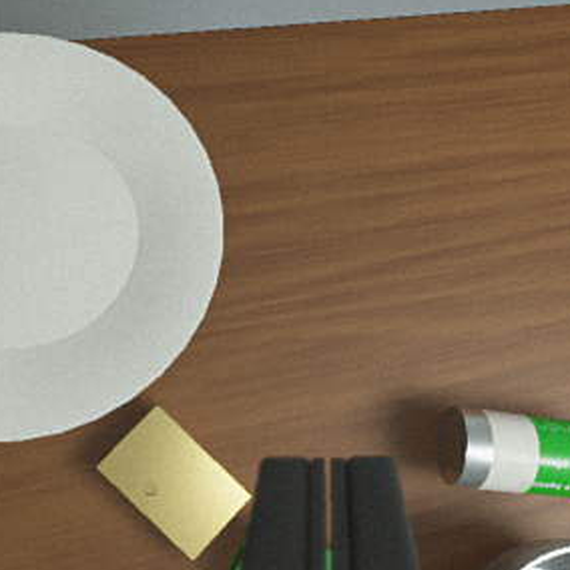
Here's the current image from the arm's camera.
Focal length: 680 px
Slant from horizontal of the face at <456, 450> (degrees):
89°
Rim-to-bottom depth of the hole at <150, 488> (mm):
4 mm
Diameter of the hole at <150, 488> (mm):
8 mm
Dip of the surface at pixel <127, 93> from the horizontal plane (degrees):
20°
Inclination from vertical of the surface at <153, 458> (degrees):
90°
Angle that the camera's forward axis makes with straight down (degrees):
12°
